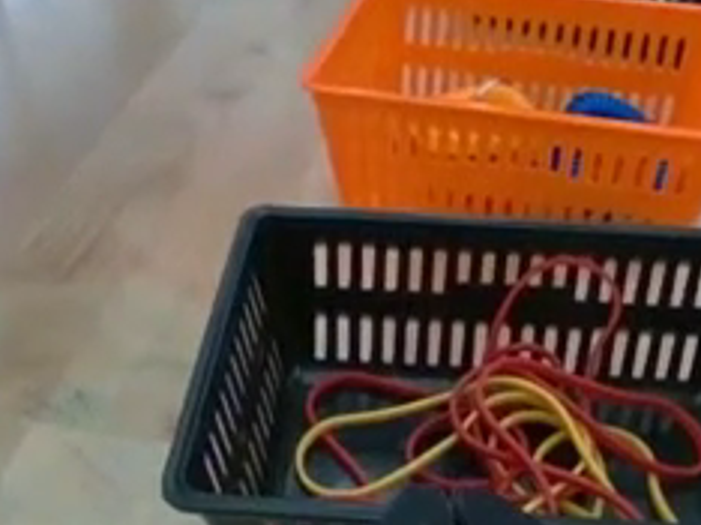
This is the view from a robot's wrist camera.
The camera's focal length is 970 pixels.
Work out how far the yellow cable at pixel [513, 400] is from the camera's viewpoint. 29 centimeters
